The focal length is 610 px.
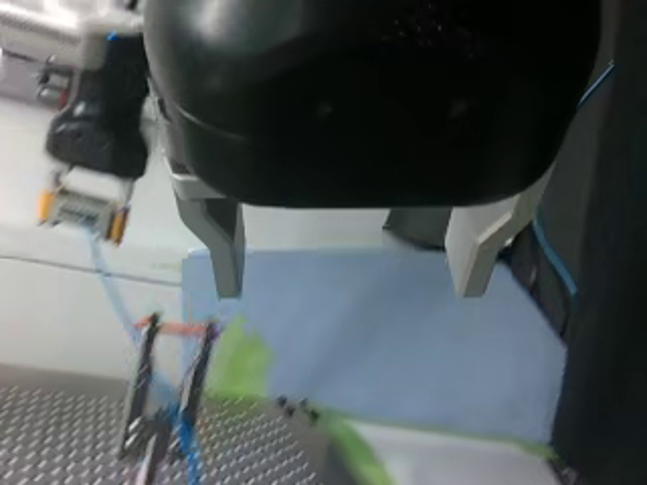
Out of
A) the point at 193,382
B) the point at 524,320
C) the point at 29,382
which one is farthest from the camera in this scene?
the point at 524,320

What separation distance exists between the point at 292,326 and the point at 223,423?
432mm

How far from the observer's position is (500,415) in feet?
3.008

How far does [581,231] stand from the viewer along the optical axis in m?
1.117

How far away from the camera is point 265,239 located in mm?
1302

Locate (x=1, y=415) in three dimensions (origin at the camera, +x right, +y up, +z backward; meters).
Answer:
(-0.269, -0.144, -0.501)

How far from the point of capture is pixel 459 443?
0.728 meters

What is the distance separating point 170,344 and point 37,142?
0.523m

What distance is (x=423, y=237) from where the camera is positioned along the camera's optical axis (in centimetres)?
130.6

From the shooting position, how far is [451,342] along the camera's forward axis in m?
1.044

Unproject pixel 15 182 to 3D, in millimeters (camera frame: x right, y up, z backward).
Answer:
(-624, 121, -1231)

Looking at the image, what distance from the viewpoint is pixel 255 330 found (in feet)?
3.299

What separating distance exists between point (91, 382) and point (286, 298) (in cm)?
50.2

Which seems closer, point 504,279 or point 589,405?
point 589,405

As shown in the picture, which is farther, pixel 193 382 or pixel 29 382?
pixel 29 382

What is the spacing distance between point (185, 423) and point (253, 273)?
2.862ft

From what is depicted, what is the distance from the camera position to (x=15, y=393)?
55.0 centimetres
